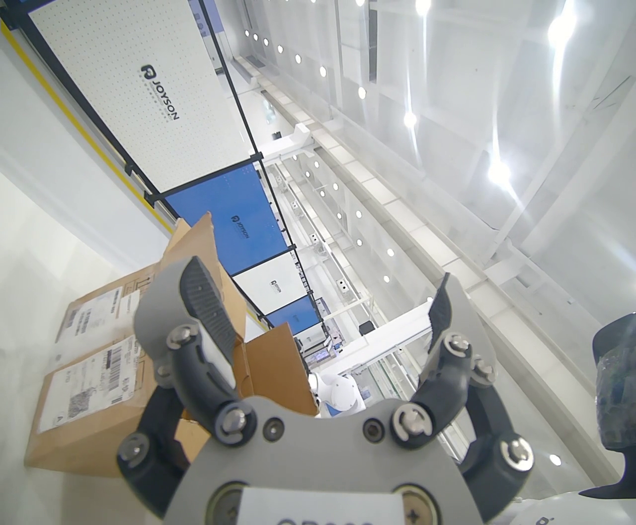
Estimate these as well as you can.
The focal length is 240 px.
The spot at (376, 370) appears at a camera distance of six hundred ninety-three centimetres.
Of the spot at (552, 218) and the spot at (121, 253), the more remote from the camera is the spot at (552, 218).
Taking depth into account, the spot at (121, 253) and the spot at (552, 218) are five hundred thirty-three centimetres apart.
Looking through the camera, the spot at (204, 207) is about two hundred fifty-eight centimetres away.
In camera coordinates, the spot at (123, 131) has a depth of one hundred eighty centimetres.
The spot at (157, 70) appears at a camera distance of one hundred sixty-four centimetres.
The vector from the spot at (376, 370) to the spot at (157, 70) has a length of seven hundred fifty-five centimetres.
